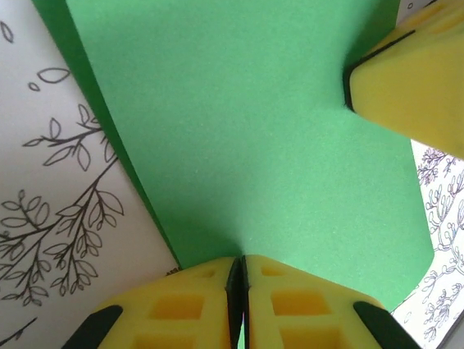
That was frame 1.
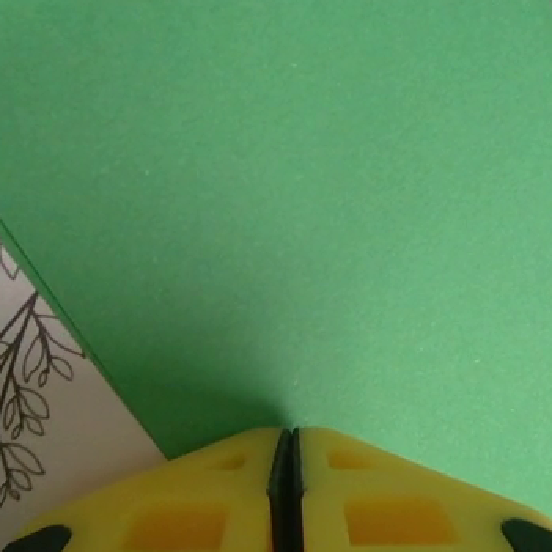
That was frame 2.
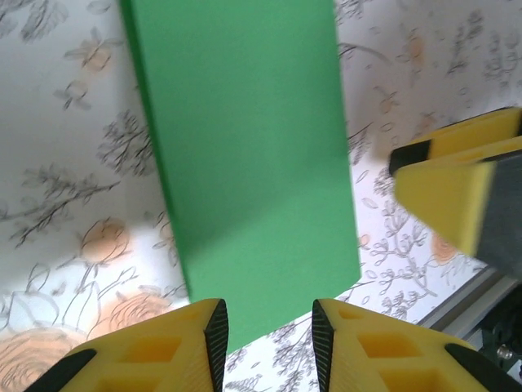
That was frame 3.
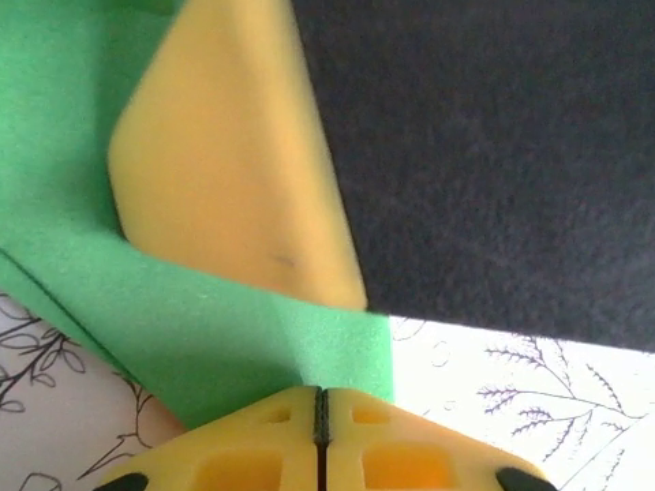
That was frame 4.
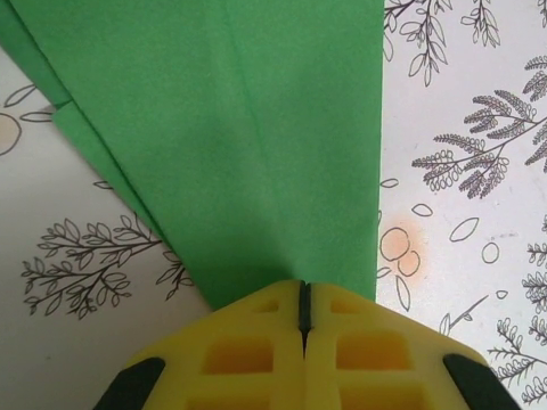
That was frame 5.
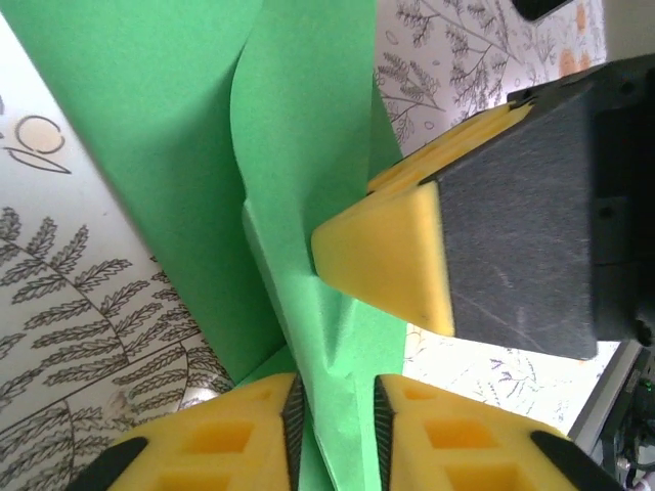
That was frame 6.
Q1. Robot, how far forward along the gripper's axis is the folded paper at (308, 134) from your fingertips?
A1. 37 millimetres

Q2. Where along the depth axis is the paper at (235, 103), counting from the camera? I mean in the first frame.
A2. 81 millimetres

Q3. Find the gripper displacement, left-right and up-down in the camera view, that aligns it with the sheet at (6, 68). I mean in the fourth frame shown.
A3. Left: 42 millimetres, up: 59 millimetres

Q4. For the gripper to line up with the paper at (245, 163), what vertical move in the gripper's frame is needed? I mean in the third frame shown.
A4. Up: 25 millimetres

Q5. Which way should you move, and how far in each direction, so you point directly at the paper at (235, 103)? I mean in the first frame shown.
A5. Left: 0 millimetres, up: 48 millimetres

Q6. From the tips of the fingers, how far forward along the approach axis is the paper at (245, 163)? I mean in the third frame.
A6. 60 millimetres

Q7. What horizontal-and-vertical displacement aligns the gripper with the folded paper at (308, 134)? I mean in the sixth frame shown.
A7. Left: 8 millimetres, up: 53 millimetres

